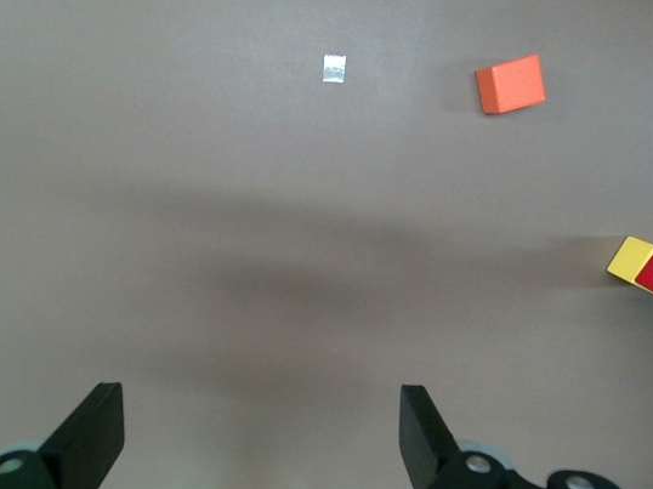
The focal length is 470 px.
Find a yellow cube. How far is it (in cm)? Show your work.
Position in the image: (635, 251)
Edge pixels: (625, 279), (642, 241)
Span in the image = √((642 − 625)² + (279 − 241)²) = 42 px
True span ≈ 4.9 cm
Depth = focal length × true span ÷ span in the image = 470 × 4.9 ÷ 42 = 54.8 cm
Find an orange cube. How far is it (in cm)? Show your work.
Position in the image: (509, 85)
Edge pixels: (505, 62), (517, 109)
Span in the image = √((517 − 505)² + (109 − 62)²) = 49 px
True span ≈ 5.1 cm
Depth = focal length × true span ÷ span in the image = 470 × 5.1 ÷ 49 = 48.9 cm
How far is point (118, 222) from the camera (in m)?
0.580
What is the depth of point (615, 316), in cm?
59.2
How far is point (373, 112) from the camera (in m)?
0.543
